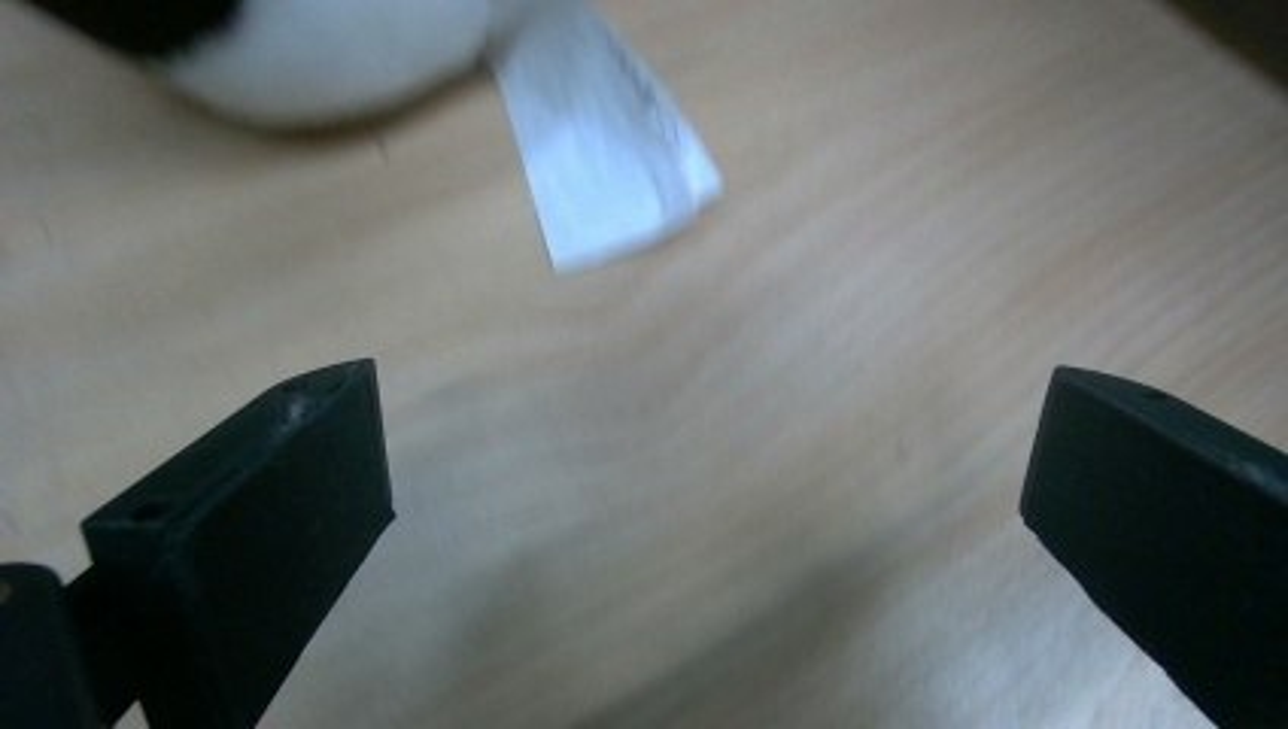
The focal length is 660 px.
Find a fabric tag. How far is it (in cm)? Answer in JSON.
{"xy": [624, 174], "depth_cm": 15.7}
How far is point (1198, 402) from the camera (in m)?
0.14
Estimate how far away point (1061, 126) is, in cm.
17.2
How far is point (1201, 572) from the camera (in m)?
0.07
